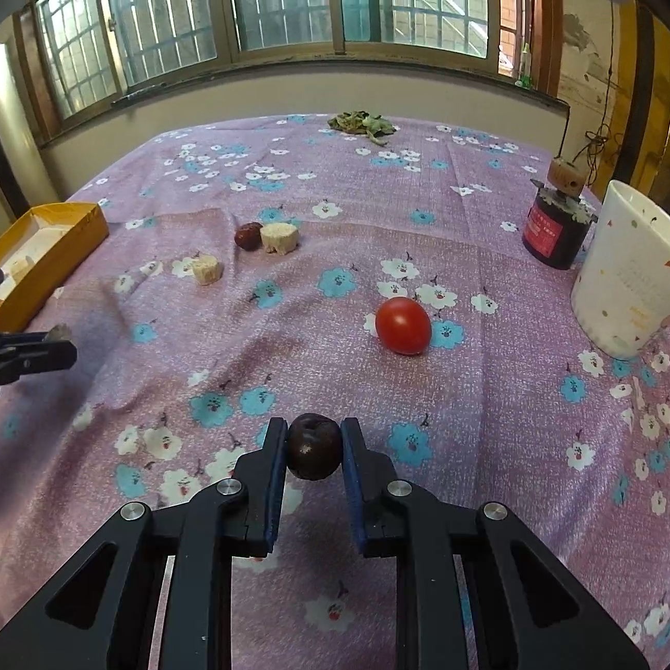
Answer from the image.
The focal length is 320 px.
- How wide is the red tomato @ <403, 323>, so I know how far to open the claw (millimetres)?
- 30 millimetres
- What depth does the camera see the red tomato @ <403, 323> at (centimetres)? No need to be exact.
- 16 centimetres
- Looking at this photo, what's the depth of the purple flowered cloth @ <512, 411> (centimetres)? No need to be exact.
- 14 centimetres
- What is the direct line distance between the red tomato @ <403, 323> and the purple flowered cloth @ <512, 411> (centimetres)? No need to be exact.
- 8 centimetres
